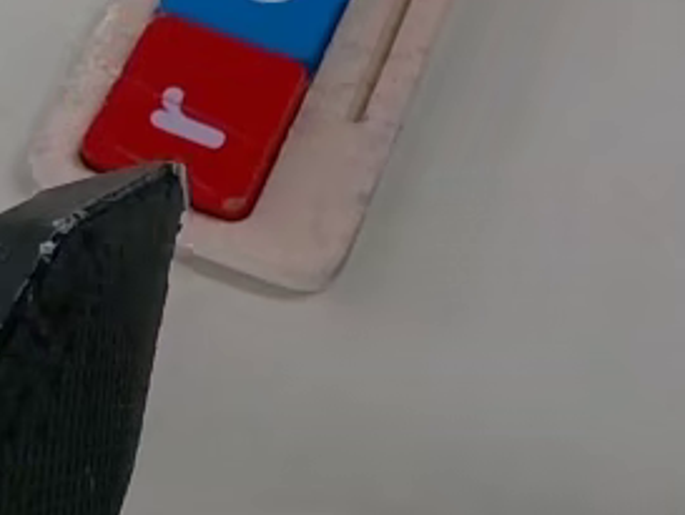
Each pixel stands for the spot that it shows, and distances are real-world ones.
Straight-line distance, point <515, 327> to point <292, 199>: 5 cm.
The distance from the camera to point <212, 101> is 18 cm.
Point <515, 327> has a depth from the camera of 18 cm.
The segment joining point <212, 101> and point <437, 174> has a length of 4 cm.
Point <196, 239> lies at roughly 18 cm from the camera.
